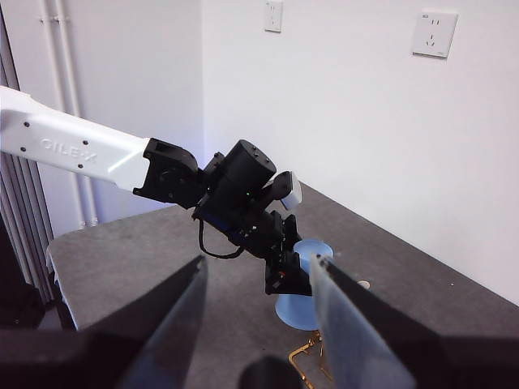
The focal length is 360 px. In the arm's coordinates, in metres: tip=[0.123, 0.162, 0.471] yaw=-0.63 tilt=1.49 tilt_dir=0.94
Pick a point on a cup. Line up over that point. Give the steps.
Cup: pixel (295, 311)
Spot straight below the gripper: below the picture
Error right in the picture ≈ 0.074 m
Error up in the picture ≈ 0.294 m
Picture right, in the arm's axes = (cos(yaw), sin(yaw)) = (cos(-0.63), sin(-0.63)) = (0.808, -0.589)
Picture up, in the arm's axes = (-sin(yaw), cos(yaw)) = (0.589, 0.808)
Move = error right × picture right + error up × picture up = 0.074 × (0.808, -0.589) + 0.294 × (0.589, 0.808) = (0.233, 0.194) m
Target = tip + move = (0.123, 0.162) + (0.233, 0.194) = (0.356, 0.356) m
Length of the move = √(0.233² + 0.194²) = 0.303 m
Lined up before the move (within 0.02 m)? 0.303 ≥ 0.02, so no
